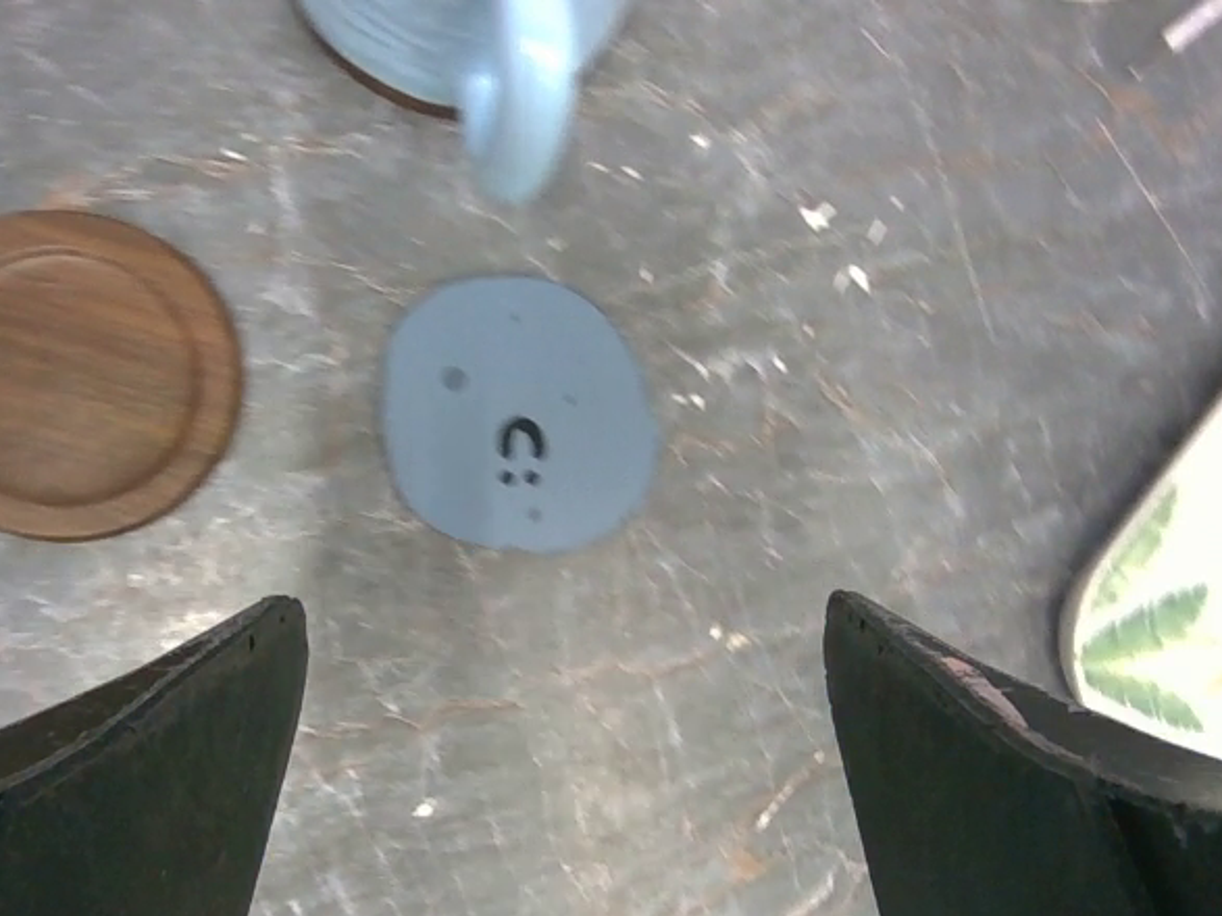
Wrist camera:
Set the gripper width for the blue coaster: how wide is it? I need it in millimetres. 84mm
Along the viewing direction, how far away is the blue coaster? I need it in millimetres. 276mm
